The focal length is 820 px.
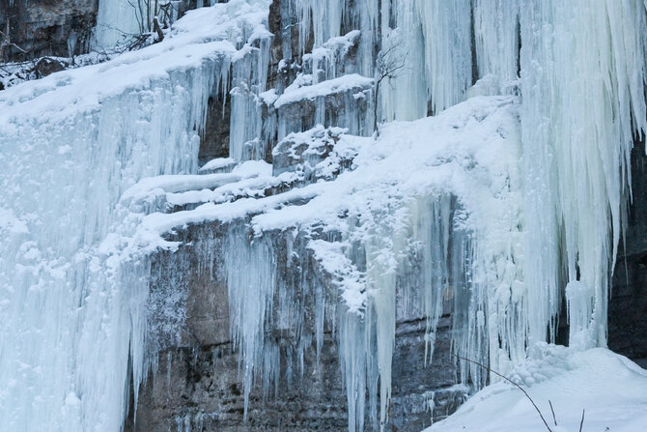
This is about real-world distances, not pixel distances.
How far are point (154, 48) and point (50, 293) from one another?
3.12 metres

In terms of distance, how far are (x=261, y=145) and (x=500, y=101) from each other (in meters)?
2.40

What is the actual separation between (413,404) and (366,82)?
300 cm

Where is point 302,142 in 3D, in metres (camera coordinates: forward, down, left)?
(7.74, -0.69, 0.20)

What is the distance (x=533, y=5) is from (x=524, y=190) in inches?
60.4

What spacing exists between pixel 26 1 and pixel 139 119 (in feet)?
23.5

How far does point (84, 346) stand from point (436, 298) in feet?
11.1

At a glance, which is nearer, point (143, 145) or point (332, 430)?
point (332, 430)

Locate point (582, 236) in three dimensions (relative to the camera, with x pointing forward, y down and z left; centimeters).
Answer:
(599, 14, -183)

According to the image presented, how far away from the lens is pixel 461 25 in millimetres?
7487

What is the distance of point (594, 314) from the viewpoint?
5862mm

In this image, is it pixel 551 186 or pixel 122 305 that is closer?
pixel 551 186

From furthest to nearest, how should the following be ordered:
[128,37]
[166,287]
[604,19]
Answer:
1. [128,37]
2. [166,287]
3. [604,19]

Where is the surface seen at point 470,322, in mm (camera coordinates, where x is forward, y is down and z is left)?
(6425, 817, -1124)

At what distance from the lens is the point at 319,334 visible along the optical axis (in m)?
6.94

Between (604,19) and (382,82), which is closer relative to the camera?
(604,19)

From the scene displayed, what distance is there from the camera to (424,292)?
6.64 metres

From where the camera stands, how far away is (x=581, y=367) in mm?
5484

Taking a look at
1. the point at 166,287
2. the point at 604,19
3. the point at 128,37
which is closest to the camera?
the point at 604,19

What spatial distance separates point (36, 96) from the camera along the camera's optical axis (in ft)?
30.8

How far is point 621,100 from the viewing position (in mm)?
5933

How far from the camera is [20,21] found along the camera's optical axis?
1424cm

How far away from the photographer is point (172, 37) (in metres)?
9.44
